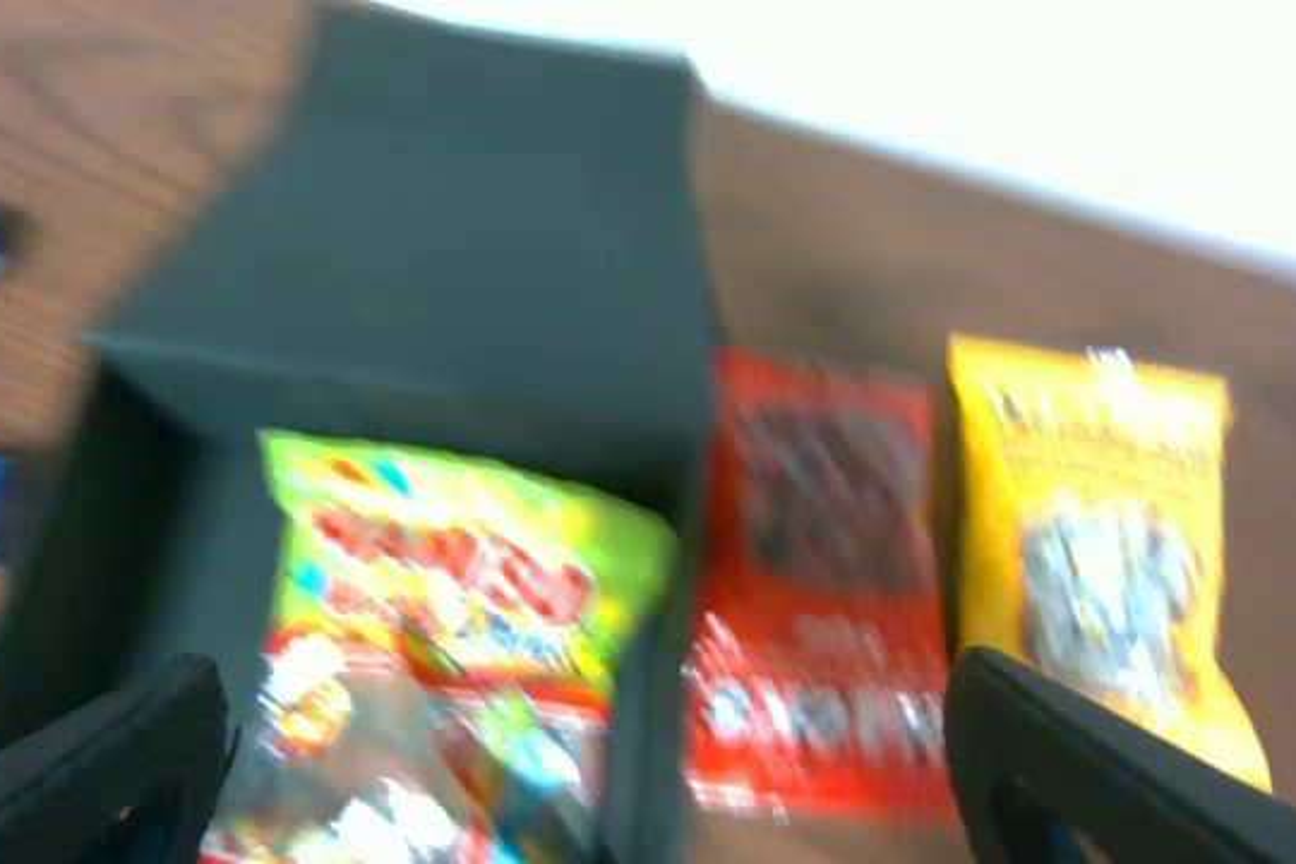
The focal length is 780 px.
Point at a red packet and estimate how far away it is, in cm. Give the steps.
Location: (817, 661)
Edge pixels: (819, 368), (819, 812)
Apparent span = 812 − 368 = 444 px
True span ≈ 16.4 cm
Distance from the camera = focal length × true span / apparent span = 780 × 16.4 / 444 = 28.8 cm
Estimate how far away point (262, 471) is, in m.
0.306
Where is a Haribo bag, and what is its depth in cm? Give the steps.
Location: (1090, 428)
Edge pixels: (963, 568), (1222, 558)
Apparent span = √((1222 − 963)² + (568 − 558)²) = 259 px
True span ≈ 9.8 cm
Distance from the camera = focal length × true span / apparent span = 780 × 9.8 / 259 = 29.5 cm
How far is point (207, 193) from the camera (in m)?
0.352
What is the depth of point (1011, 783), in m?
0.082
